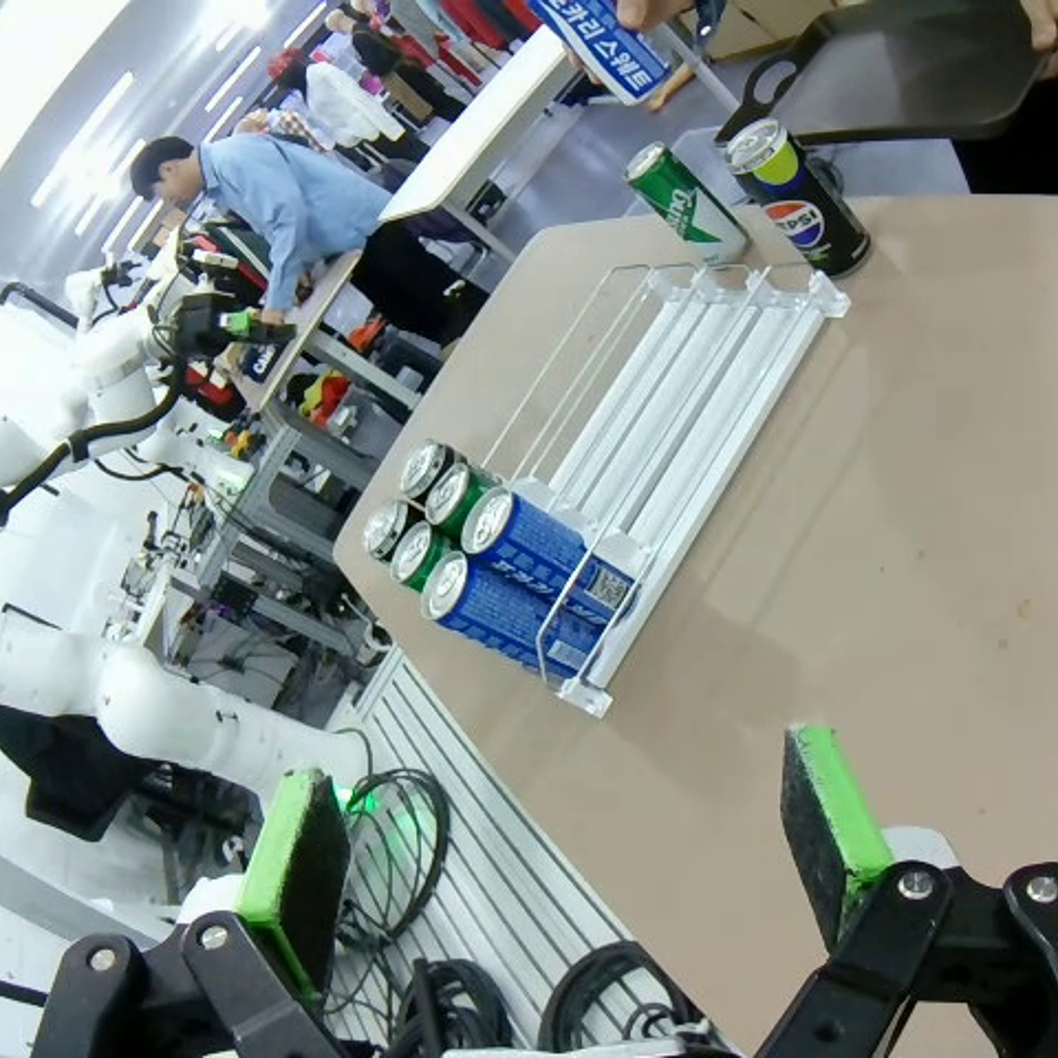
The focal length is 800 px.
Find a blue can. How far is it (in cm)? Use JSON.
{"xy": [514, 538], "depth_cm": 53.1}
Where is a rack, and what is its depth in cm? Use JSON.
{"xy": [651, 397], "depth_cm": 72.6}
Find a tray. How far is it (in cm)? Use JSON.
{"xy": [880, 67], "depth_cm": 67.2}
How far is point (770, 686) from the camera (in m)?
0.492
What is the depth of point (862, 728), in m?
0.431
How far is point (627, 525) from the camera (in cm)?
66.2
